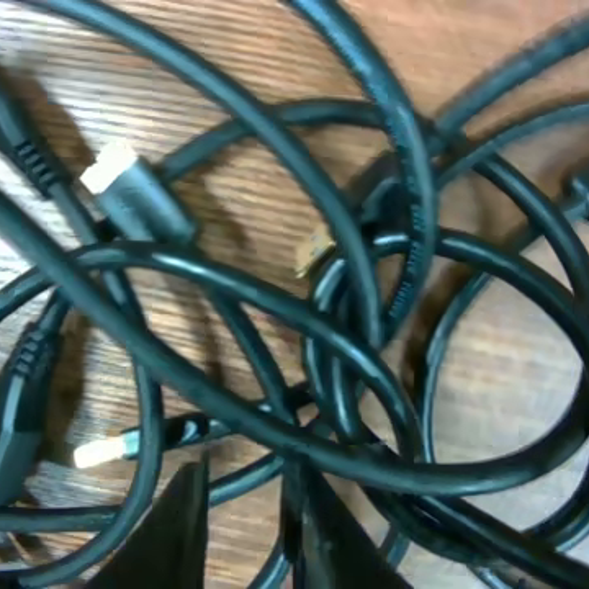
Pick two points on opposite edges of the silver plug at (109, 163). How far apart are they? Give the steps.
True size: about 1.3 cm
Endpoints: (85, 186), (128, 146)
Size in pixels = sqrt((128 - 85)^2 + (186 - 146)^2) = 59 px
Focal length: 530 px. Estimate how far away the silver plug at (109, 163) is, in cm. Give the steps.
Depth = focal length * true size / size in pixels = 530 * 1.3 / 59 = 11.7 cm
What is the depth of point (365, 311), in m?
0.109
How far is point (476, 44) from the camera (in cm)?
12.6
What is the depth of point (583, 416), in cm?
11.2
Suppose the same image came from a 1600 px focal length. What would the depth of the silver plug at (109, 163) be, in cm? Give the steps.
Depth = focal length * true size / size in pixels = 1600 * 1.3 / 59 = 35.3 cm
